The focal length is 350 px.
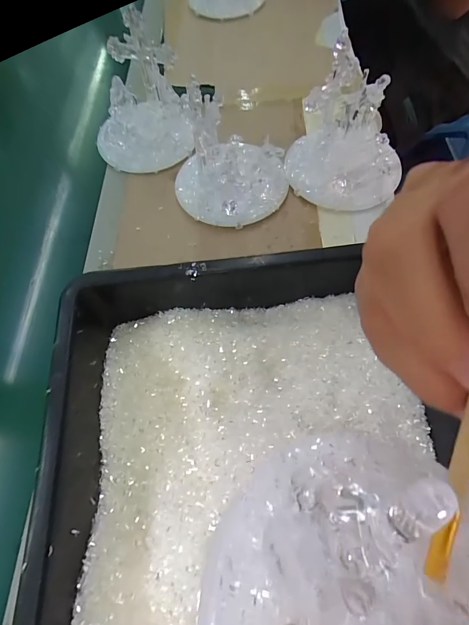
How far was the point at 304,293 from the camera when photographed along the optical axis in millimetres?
290

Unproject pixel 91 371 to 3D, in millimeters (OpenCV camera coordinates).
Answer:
(-112, 46, 271)

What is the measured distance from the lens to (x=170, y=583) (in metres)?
0.204

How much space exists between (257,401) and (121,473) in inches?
4.46

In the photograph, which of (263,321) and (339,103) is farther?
(339,103)

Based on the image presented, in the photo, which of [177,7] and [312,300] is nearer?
[312,300]

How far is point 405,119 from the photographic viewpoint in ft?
2.344

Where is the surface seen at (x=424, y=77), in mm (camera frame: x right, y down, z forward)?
(358, -443, 645)

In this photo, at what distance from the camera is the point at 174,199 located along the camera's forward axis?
40.2 cm

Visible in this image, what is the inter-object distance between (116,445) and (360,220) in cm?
32.2

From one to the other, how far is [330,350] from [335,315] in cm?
2.9

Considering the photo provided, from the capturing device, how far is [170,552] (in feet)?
0.694

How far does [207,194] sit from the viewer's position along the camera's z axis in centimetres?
38.4

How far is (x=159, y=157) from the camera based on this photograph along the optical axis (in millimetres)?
434

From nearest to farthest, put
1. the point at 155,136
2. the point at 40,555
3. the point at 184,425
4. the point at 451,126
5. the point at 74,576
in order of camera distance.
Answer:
the point at 40,555 → the point at 74,576 → the point at 184,425 → the point at 155,136 → the point at 451,126

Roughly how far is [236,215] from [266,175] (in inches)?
2.41

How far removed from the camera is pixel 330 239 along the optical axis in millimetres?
381

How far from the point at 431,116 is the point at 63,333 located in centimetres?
88.0

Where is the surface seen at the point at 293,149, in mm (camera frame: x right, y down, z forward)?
(72, -198, 417)

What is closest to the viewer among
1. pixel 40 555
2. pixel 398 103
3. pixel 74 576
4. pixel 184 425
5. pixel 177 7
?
pixel 40 555

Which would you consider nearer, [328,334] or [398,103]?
[328,334]

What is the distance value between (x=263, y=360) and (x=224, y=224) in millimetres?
168

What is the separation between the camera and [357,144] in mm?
397
